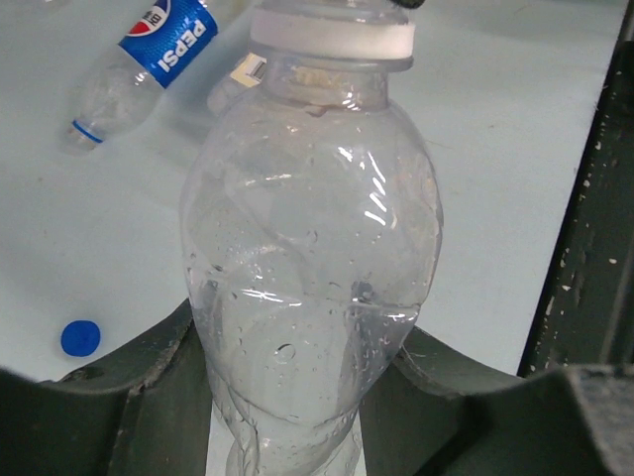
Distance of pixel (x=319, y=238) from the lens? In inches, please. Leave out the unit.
3.1
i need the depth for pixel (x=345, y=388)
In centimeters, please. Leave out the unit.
8.5
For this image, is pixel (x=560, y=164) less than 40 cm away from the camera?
Yes
